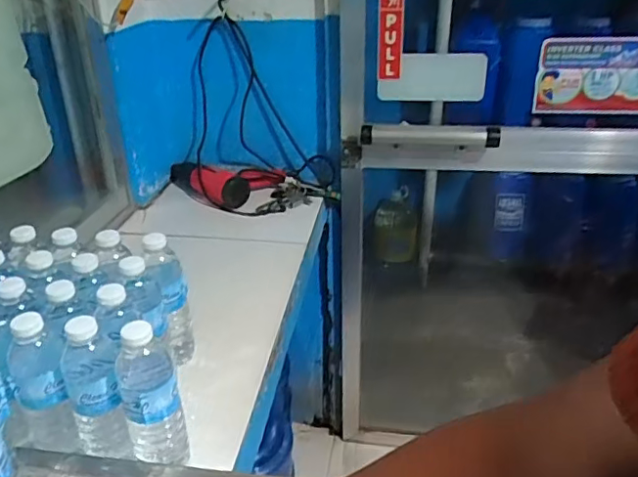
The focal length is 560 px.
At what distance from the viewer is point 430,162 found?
4.084ft

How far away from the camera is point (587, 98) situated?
46.11 inches

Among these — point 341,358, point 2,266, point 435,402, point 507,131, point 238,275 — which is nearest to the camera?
point 2,266

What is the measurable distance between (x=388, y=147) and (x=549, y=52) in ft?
1.20

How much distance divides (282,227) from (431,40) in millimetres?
1251

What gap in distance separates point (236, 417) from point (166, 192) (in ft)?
2.45

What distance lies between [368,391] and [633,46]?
1319 millimetres

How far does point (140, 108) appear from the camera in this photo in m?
1.24

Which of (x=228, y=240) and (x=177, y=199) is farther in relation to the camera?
(x=177, y=199)

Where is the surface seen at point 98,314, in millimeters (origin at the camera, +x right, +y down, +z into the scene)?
(-271, 93, 678)

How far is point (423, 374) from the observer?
81.47 inches

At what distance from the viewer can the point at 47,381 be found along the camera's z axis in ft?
1.95

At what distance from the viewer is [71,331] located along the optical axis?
568 mm

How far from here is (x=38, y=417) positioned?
2.091 ft

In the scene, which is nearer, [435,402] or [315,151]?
[315,151]

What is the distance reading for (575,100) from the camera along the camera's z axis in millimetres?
1173

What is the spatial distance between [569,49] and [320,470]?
4.320 ft

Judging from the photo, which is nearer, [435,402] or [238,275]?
[238,275]

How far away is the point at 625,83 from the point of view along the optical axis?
1147 mm

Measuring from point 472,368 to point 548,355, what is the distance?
0.30 metres

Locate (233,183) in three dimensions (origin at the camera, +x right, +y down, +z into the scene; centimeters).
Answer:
(-19.4, -12.5, 125.1)

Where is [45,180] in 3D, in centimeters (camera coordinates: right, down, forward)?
(-57.2, -12.2, 114.9)

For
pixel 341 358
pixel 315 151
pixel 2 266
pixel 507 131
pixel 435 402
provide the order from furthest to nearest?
pixel 435 402 → pixel 341 358 → pixel 315 151 → pixel 507 131 → pixel 2 266
